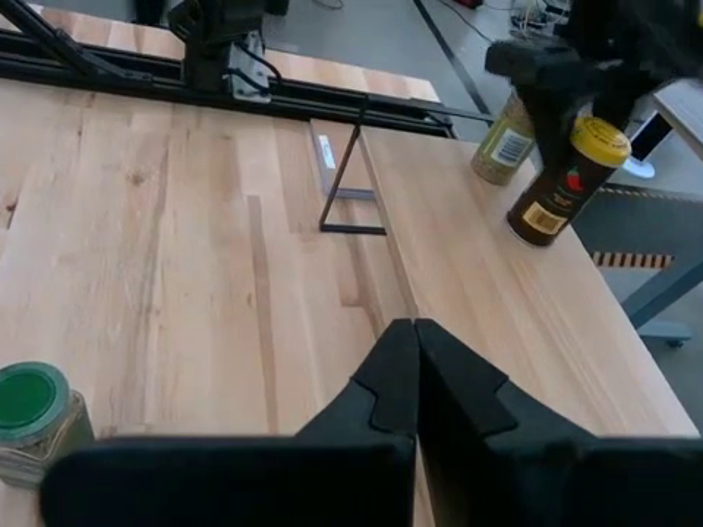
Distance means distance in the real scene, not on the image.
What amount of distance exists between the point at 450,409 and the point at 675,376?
2.12m

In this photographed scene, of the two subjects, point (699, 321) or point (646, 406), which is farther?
point (699, 321)

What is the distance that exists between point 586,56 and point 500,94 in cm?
279.2

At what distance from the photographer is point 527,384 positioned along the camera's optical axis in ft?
1.05

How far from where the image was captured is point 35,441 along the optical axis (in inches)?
10.39

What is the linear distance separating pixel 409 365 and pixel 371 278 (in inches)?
18.33

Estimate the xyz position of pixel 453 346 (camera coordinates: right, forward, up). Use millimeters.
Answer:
(19, 87, -15)

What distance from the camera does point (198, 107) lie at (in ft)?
2.14

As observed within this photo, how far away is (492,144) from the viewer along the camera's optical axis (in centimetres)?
44.6

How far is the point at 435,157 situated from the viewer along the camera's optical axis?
0.47 meters

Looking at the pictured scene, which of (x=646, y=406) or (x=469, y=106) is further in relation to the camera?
(x=469, y=106)

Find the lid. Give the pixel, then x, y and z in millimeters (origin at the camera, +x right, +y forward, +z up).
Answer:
(589, 152), at (180, 352, 84)

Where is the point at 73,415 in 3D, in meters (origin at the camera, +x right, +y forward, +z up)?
(-0.166, 0.289, -0.091)

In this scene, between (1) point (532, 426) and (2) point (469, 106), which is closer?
(1) point (532, 426)

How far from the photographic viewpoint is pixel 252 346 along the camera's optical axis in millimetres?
448

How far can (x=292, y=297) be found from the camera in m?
0.50

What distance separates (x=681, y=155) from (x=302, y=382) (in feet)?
11.41

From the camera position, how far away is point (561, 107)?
35.5 centimetres
